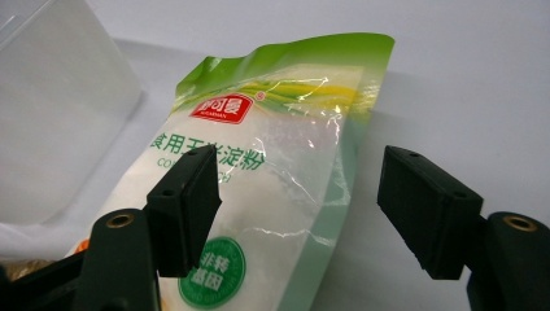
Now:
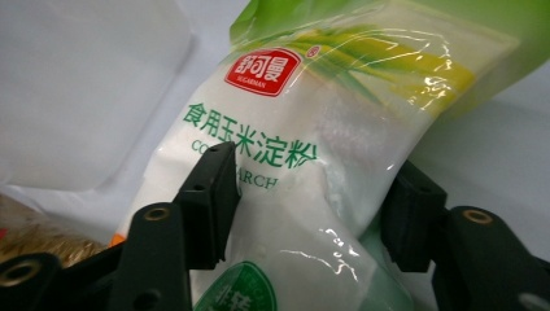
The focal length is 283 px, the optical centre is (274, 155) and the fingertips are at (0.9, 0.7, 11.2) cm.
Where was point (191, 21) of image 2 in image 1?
[141, 81]
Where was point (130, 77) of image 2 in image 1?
[88, 122]
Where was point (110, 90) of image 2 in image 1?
[70, 133]
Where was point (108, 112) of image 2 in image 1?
[65, 151]
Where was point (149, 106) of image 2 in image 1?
[102, 147]
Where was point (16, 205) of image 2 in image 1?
out of view
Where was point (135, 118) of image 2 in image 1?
[89, 157]
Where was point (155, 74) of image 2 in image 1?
[107, 122]
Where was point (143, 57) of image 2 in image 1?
[100, 107]
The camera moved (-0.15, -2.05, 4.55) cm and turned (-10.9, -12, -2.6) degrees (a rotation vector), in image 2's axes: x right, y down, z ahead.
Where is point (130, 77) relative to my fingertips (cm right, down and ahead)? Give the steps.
Match in image 1: (88, 122)
Lens distortion: small
Without the rotation = (88, 122) rotated by (10.9, 12, 2.6) degrees = (161, 65)
Parallax in x = 161 - 130 = 31 px
Pixels from centre = 161 - 274 = -113 px
Depth = (focal length * move right - pixels from centre * move ahead) / parallax = (283 * (-0.15) - (-113) * 4.55) / 31 = (-42.45 - (-514.15)) / 31 = 471.7 / 31 = 15.2 cm
Right of the camera = (x - centre x) * depth / focal length = (130 - 274) * 15.2 / 283 = -7.7 cm
Down from the camera = (y - centre y) * depth / focal length = (77 - 155) * 15.2 / 283 = -4.2 cm
Offset = (right, down, depth) - fingertips = (-7.7, -4.2, 15.2) - (0.9, 0.7, 11.2) = (-8.6, -4.9, 4.0) cm
Between the fingers? no
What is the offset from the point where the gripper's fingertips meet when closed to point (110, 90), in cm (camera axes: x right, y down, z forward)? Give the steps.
Match in image 1: (70, 133)
Lens distortion: small
Without the rotation = (70, 133) rotated by (10.9, 12, 2.6) degrees = (146, 76)
Parallax in x = 146 - 110 = 36 px
Pixels from centre = 146 - 274 = -128 px
Depth = (focal length * move right - pixels from centre * move ahead) / parallax = (283 * (-0.15) - (-128) * 4.55) / 36 = (-42.45 - (-582.4)) / 36 = 539.95 / 36 = 15.0 cm
Right of the camera = (x - centre x) * depth / focal length = (110 - 274) * 15.0 / 283 = -8.7 cm
Down from the camera = (y - centre y) * depth / focal length = (90 - 155) * 15.0 / 283 = -3.4 cm
Offset = (right, down, depth) - fingertips = (-8.7, -3.4, 15.0) - (0.9, 0.7, 11.2) = (-9.6, -4.1, 3.8) cm
Between the fingers? no
